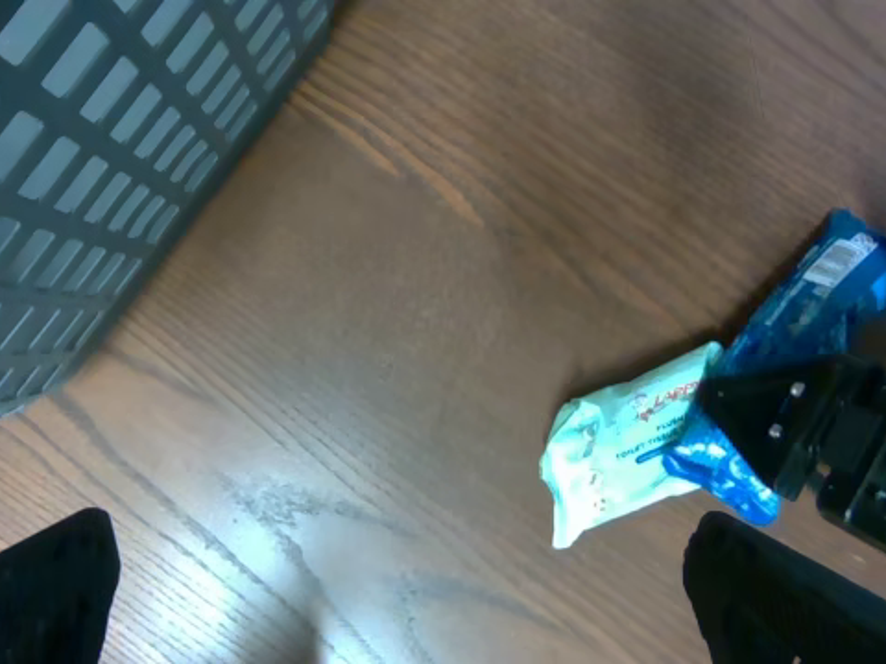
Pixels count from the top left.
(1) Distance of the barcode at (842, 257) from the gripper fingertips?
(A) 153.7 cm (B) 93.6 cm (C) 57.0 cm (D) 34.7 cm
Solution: D
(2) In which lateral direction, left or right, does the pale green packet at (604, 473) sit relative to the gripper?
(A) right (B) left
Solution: A
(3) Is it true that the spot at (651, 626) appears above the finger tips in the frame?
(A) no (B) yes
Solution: A
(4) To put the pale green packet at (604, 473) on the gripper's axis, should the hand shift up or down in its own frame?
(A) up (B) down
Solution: B
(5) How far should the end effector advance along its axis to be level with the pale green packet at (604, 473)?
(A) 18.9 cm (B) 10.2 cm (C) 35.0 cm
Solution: A
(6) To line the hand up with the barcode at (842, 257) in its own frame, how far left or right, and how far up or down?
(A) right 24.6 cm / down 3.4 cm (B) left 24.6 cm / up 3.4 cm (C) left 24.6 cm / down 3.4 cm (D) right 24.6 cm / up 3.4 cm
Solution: A
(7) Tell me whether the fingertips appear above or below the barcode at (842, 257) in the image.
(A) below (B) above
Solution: A
